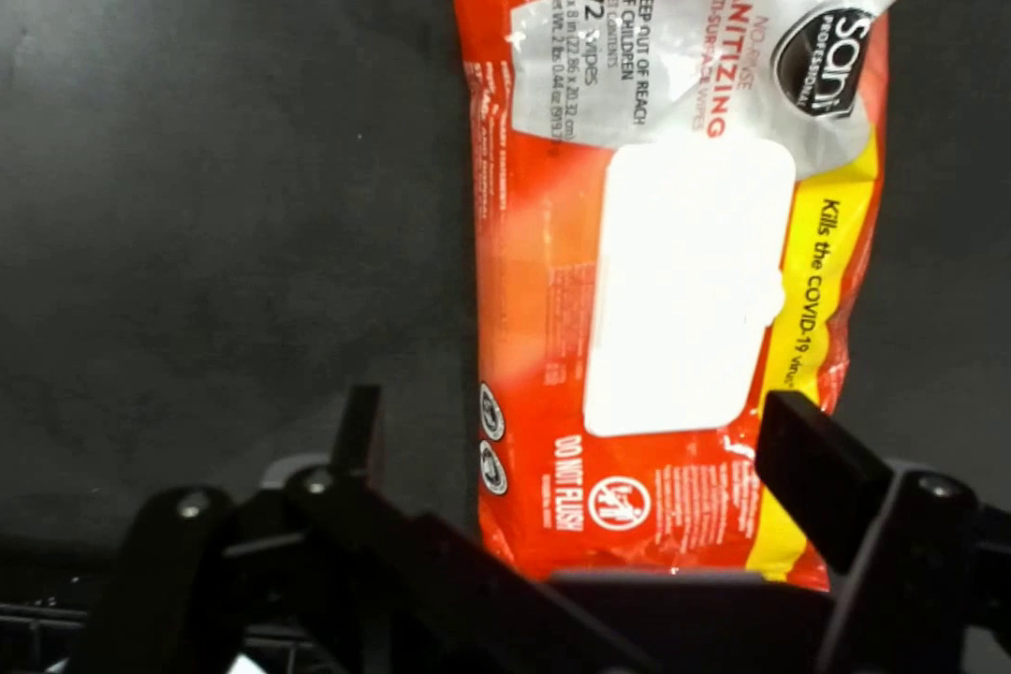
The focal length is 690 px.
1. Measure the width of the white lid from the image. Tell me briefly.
Around 0.065 meters across.
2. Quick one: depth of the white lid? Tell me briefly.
0.233 meters.
